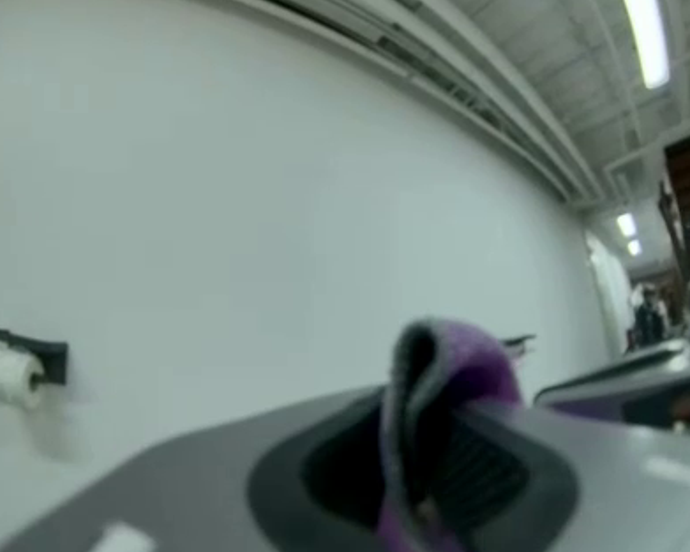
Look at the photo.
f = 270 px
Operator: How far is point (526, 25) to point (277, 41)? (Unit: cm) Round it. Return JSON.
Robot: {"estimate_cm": 148}
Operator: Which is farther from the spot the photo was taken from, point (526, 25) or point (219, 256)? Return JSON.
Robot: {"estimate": "point (526, 25)"}
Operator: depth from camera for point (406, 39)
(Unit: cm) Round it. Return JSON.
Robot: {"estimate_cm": 105}
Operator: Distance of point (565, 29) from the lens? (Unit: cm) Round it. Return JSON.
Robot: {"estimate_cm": 88}
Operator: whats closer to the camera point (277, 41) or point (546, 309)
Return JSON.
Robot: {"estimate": "point (277, 41)"}
